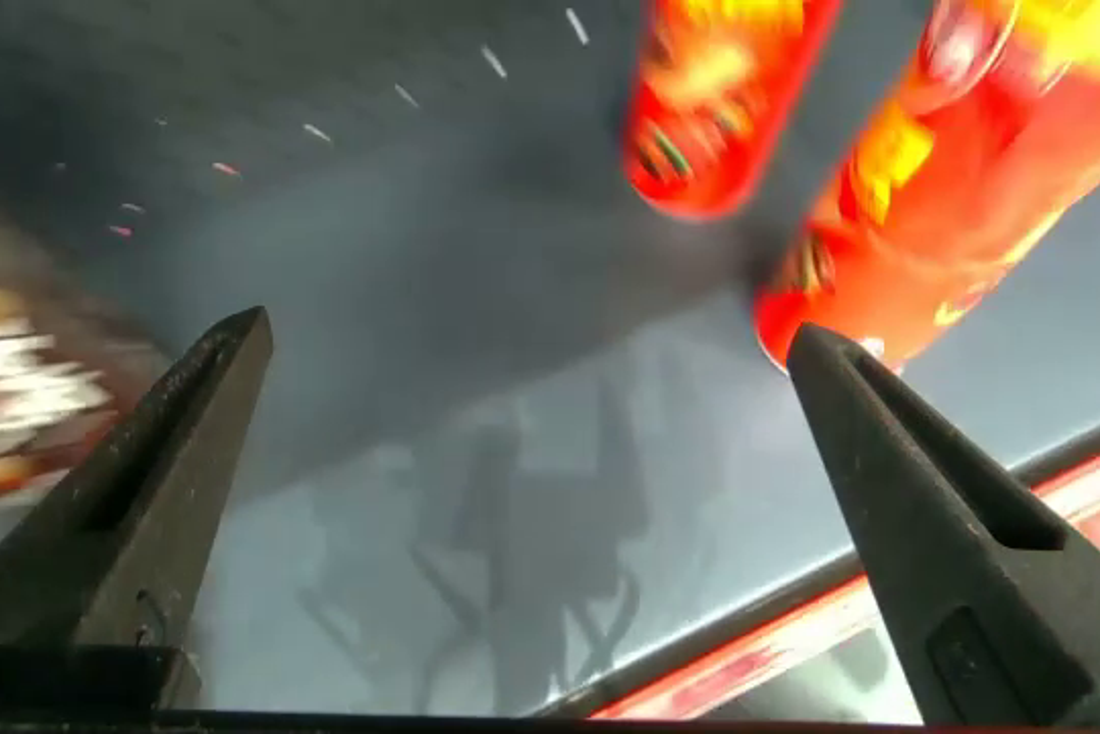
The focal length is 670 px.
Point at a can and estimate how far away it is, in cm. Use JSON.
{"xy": [995, 139], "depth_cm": 16.7}
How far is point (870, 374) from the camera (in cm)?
10.9
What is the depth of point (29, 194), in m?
0.318
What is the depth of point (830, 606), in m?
0.263
